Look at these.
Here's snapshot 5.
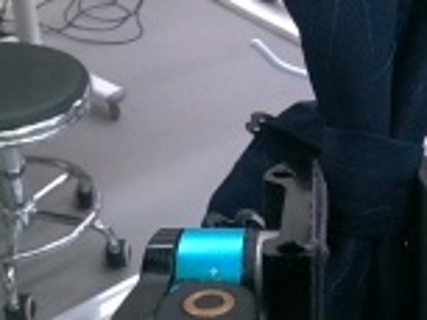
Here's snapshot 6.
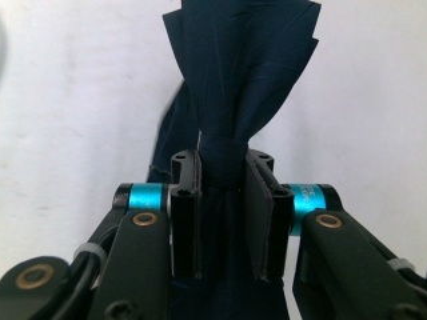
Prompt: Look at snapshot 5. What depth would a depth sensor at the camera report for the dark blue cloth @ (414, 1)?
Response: About 9.0 cm.

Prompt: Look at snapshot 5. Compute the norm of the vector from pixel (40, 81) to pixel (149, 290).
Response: Around 103.5 cm.

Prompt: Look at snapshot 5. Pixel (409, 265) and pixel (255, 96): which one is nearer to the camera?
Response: Going with pixel (409, 265).

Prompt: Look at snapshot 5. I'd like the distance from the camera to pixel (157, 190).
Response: The camera is 151.2 cm from pixel (157, 190).

